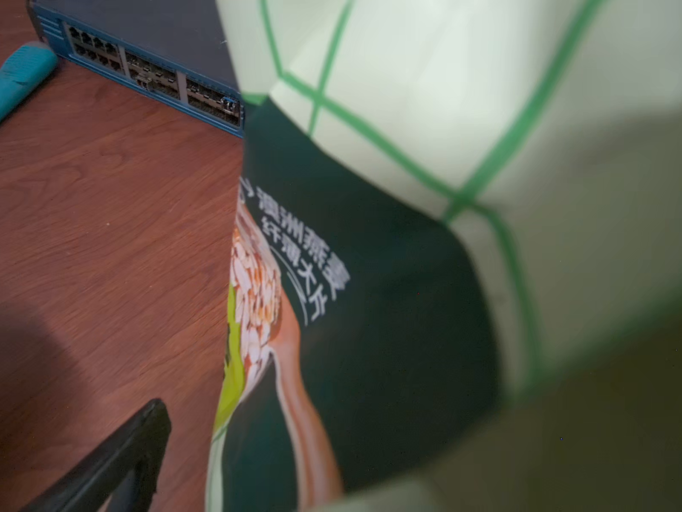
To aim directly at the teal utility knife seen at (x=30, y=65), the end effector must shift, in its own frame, up.
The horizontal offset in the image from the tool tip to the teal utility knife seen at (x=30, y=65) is 10.7 inches to the left.
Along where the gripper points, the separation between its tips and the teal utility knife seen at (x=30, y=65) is 10.1 inches.
